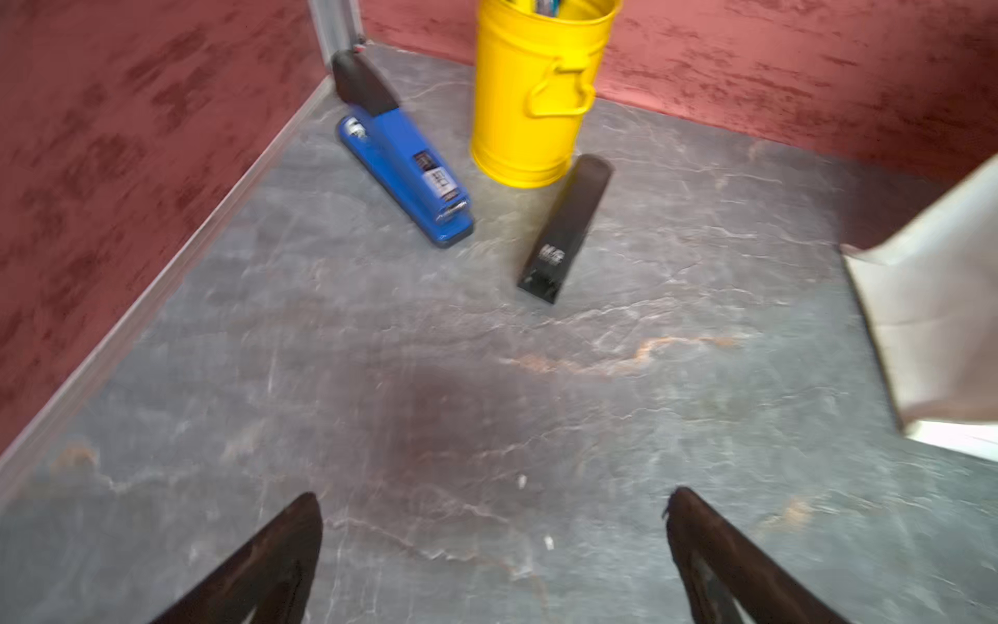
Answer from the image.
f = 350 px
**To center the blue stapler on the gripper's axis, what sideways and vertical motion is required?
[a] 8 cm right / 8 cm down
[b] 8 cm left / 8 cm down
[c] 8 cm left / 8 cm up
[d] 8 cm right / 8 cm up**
c

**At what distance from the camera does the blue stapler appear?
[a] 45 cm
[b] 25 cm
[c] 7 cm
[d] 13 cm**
b

